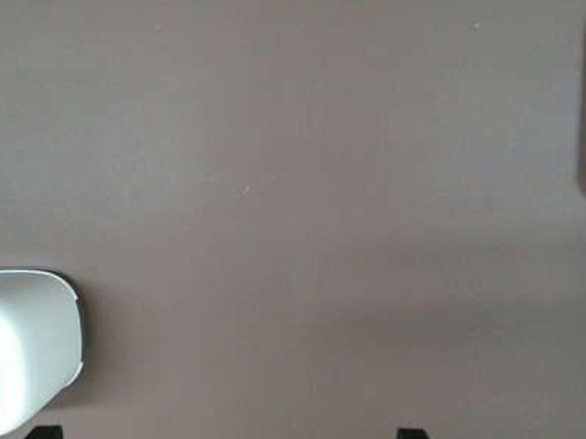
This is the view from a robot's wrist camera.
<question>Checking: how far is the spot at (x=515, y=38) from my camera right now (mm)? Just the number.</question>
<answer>633</answer>
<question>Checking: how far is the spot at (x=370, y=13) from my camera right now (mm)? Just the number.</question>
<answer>621</answer>
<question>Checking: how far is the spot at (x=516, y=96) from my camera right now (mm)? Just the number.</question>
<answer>635</answer>
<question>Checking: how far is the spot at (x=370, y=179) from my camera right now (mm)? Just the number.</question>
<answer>627</answer>
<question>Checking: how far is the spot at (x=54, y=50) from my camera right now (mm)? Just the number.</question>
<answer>598</answer>
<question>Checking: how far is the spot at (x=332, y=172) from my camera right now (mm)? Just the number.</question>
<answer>624</answer>
